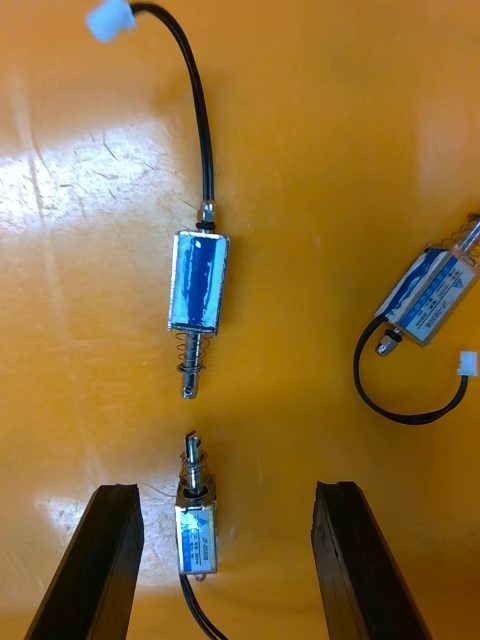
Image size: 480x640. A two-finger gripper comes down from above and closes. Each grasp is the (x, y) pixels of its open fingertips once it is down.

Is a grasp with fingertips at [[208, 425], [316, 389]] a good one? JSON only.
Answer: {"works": false, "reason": "misses"}

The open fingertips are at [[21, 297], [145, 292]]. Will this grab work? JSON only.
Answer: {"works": false, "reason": "misses"}

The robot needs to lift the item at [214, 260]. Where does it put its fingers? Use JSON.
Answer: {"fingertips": [[136, 293], [254, 309]]}

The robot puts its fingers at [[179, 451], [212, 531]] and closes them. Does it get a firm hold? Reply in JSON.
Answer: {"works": false, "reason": "too_narrow"}

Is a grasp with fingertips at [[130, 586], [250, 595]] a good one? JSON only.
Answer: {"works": false, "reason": "misses"}

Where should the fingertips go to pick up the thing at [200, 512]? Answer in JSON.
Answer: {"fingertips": [[146, 493], [245, 491]]}

